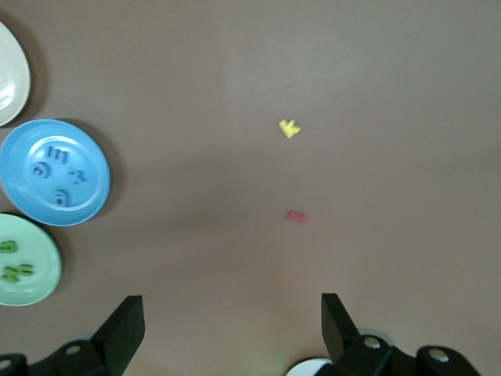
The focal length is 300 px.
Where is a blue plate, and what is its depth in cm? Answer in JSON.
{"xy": [55, 171], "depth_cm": 56.9}
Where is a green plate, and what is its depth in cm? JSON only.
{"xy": [30, 260], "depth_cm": 60.5}
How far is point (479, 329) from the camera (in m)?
0.66
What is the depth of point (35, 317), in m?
0.66
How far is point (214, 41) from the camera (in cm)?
51.3
